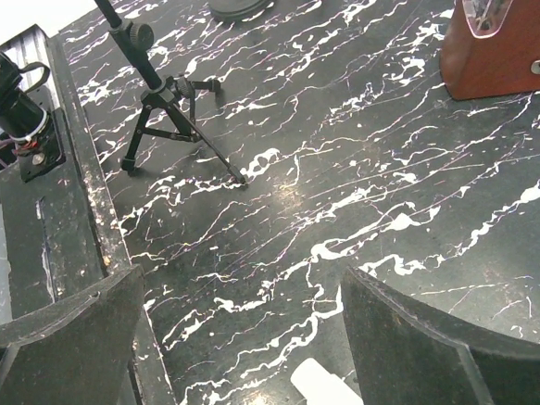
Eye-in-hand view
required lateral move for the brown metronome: right
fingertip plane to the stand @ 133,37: 243 mm
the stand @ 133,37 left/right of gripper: left
